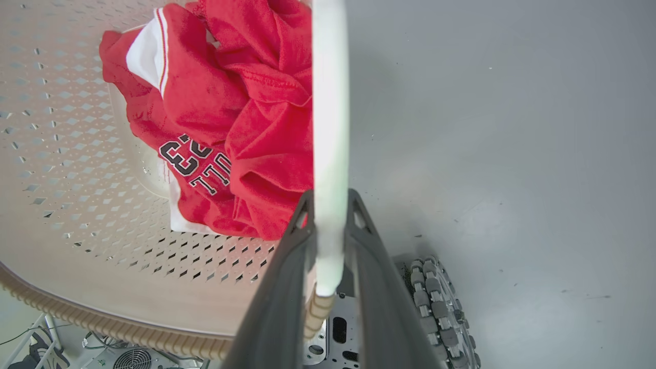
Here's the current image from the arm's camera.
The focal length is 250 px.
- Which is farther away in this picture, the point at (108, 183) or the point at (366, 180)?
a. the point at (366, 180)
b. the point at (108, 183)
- a
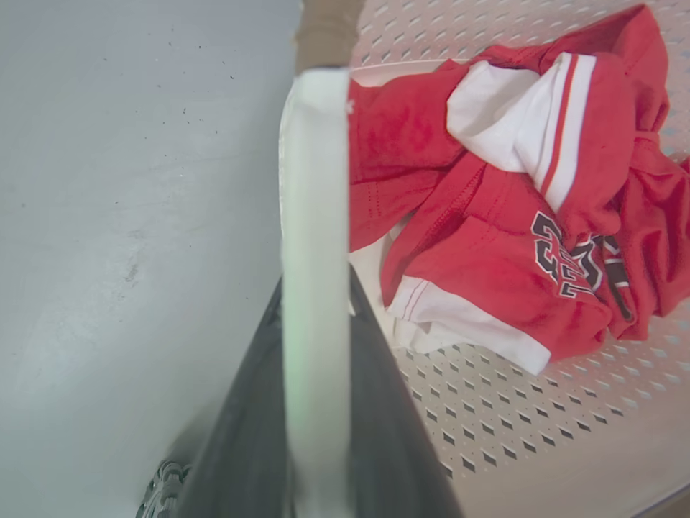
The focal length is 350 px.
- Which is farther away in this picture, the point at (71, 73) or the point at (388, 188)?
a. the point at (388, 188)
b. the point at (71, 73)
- b
